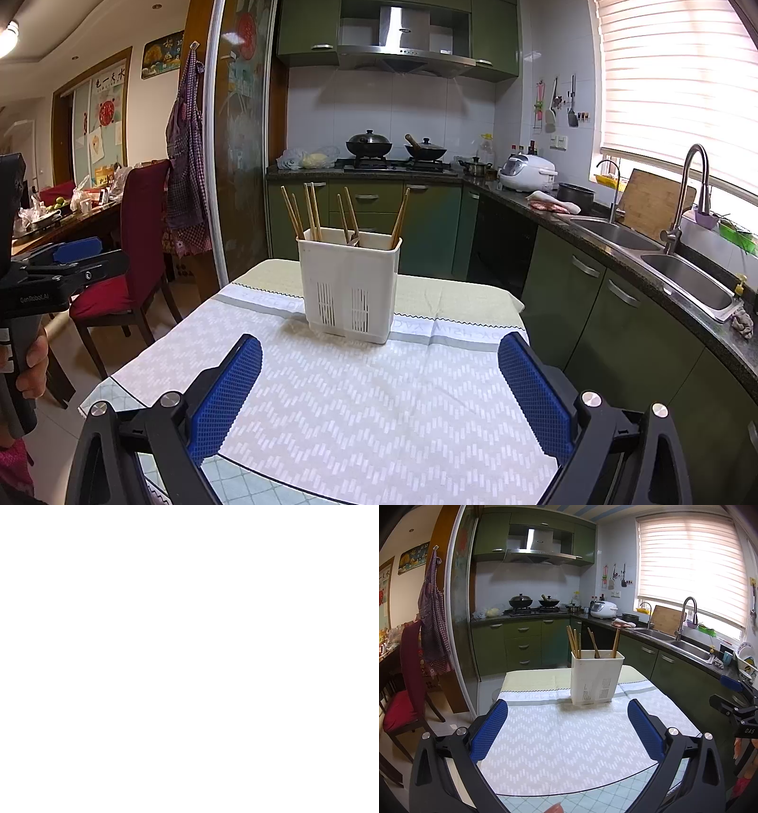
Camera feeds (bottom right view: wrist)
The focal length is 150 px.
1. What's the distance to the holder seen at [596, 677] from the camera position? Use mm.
394mm.
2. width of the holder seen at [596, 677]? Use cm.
14.0cm.
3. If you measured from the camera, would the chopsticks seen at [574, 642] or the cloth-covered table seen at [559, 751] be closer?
The cloth-covered table.
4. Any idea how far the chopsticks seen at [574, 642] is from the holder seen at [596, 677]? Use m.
0.114m.
